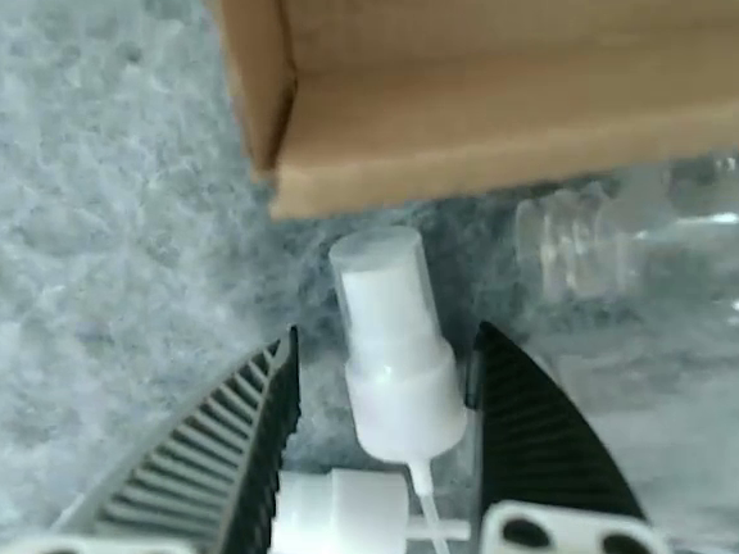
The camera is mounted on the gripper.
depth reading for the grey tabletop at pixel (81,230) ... 113 mm
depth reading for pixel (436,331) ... 112 mm
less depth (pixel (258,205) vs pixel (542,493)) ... Pixel (542,493)
